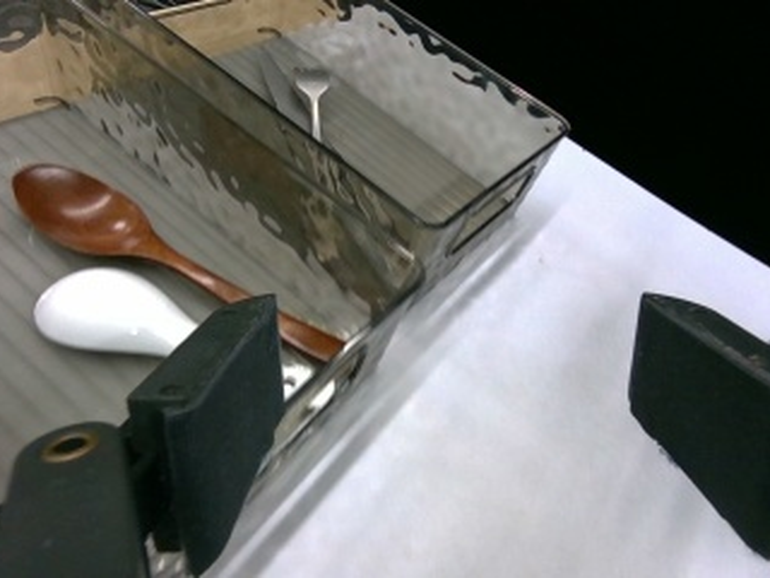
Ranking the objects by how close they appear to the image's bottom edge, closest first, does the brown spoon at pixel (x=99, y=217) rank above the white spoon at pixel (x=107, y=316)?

no

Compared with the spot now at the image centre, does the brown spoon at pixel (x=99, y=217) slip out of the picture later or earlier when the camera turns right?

earlier

